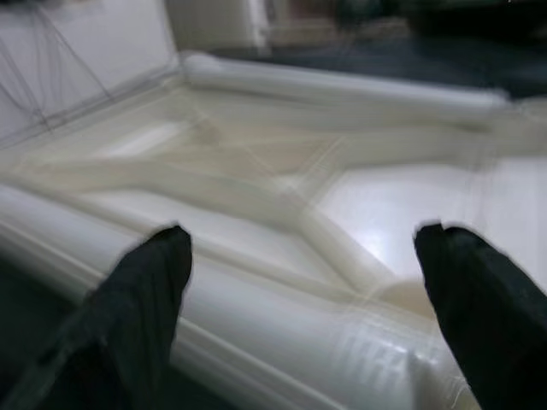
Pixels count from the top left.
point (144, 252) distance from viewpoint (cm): 8.1
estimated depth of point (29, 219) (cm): 25.5
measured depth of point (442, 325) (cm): 8.6
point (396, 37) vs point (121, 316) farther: point (396, 37)
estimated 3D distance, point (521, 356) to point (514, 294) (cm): 1.1
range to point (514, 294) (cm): 6.5
